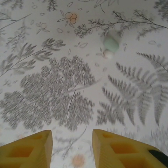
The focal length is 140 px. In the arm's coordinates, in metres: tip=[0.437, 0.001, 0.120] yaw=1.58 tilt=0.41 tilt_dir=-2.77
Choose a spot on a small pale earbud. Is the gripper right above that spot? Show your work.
Small pale earbud: at (110, 46)
Spot straight below the gripper: (82, 104)
Offset right in the picture ~ 0.039 m
Offset up in the picture ~ 0.080 m
Picture right, in the arm's axes = (cos(yaw), sin(yaw)) = (cos(1.58), sin(1.58)) = (-0.009, 1.000)
Picture up, in the arm's axes = (-sin(yaw), cos(yaw)) = (-1.000, -0.009)
Move = offset right * picture right + offset up * picture up = 0.039 * (-0.009, 1.000) + 0.080 * (-1.000, -0.009) = (-0.080, 0.038) m
Target = tip + move = (0.437, 0.001) + (-0.080, 0.038) = (0.357, 0.039) m
Length of the move = sqrt((-0.080)**2 + 0.038**2) = 0.089 m
Lined up (within 0.02 m)? 0.089 >= 0.02, so no
